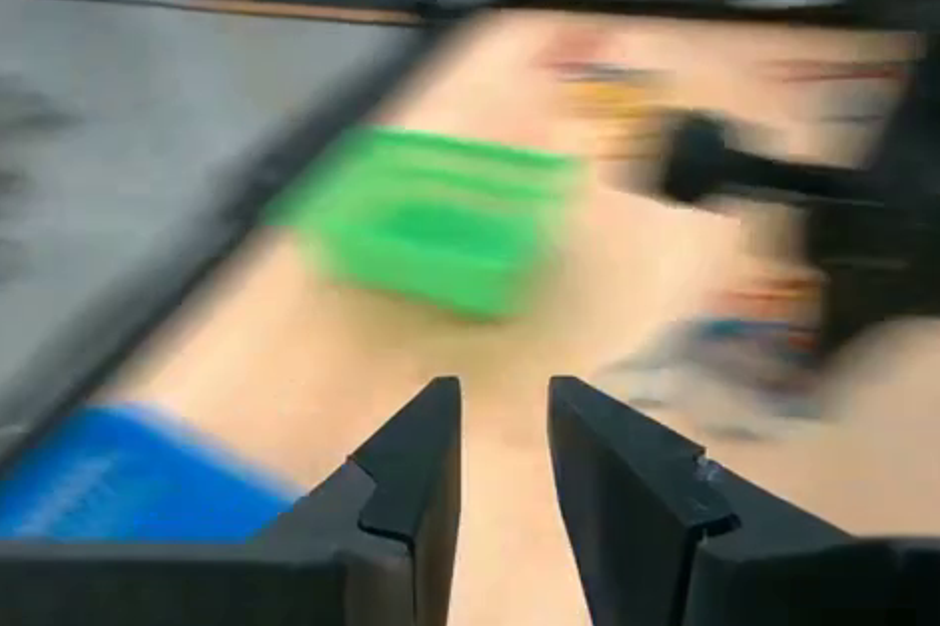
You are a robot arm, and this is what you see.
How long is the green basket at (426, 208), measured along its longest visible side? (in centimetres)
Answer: Somewhere around 16.9 cm.
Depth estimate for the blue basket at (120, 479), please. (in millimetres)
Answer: 319 mm, roughly.
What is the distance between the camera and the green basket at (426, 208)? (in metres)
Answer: The camera is 0.467 m from the green basket at (426, 208).
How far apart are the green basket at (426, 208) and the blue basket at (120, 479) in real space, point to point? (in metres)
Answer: Roughly 0.261 m.
